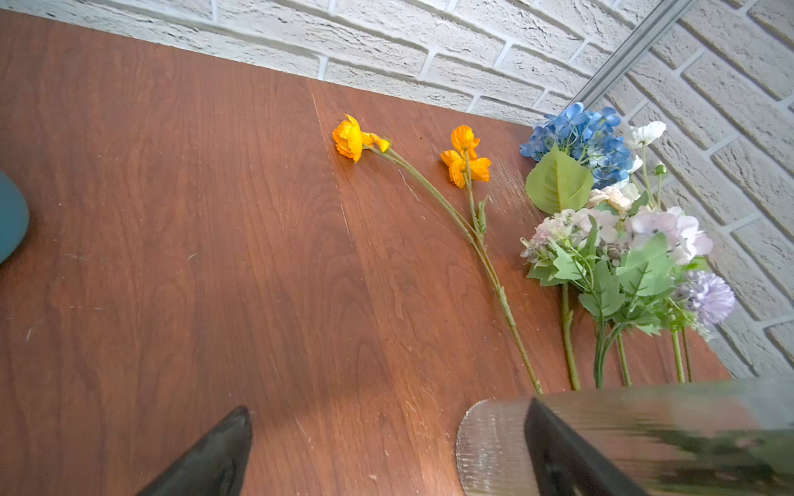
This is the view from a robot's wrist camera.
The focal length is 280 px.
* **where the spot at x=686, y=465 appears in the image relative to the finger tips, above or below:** below
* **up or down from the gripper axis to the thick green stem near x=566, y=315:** down
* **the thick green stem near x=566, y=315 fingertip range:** 343 mm
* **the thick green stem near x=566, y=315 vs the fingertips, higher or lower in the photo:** higher
